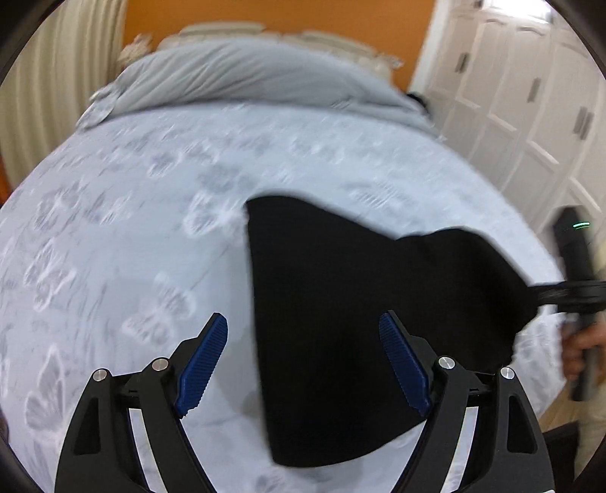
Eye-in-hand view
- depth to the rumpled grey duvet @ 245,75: 632 mm
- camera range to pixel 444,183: 541 mm
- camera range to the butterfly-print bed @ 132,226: 236 mm
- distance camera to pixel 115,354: 140 mm
